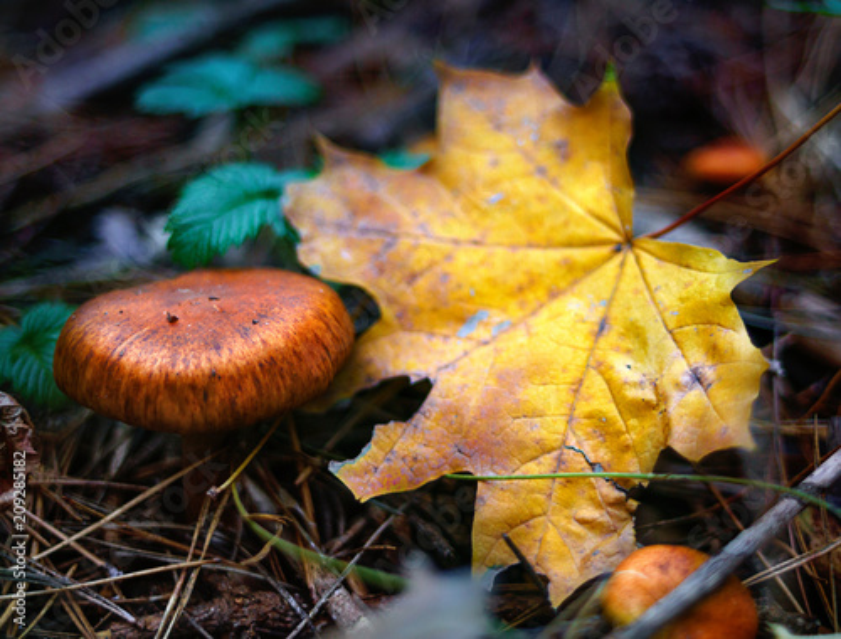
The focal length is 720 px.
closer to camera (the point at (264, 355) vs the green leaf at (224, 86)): the point at (264, 355)
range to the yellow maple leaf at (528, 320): 149mm
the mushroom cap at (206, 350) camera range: 132mm
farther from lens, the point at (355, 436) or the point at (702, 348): the point at (355, 436)
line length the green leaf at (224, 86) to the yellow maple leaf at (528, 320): 124mm
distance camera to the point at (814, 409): 148mm
